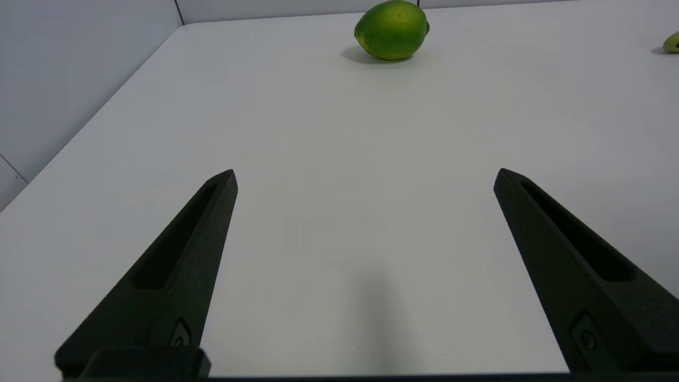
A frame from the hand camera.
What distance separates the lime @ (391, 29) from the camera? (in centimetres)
39.0
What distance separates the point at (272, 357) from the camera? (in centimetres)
17.7
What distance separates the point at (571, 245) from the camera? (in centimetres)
8.4
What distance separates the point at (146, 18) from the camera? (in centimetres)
49.4
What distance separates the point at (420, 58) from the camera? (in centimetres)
44.2
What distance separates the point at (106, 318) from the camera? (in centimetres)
6.6
